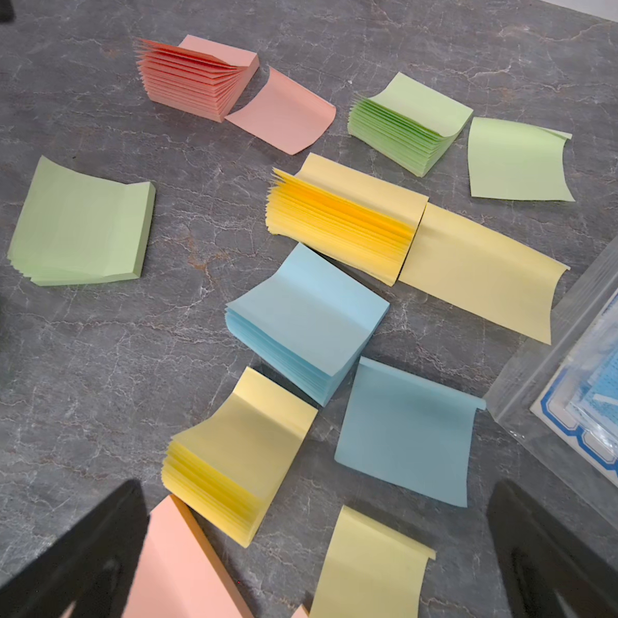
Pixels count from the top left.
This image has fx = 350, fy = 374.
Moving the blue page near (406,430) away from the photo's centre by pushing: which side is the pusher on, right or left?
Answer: left
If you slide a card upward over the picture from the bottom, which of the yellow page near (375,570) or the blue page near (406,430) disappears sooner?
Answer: the yellow page
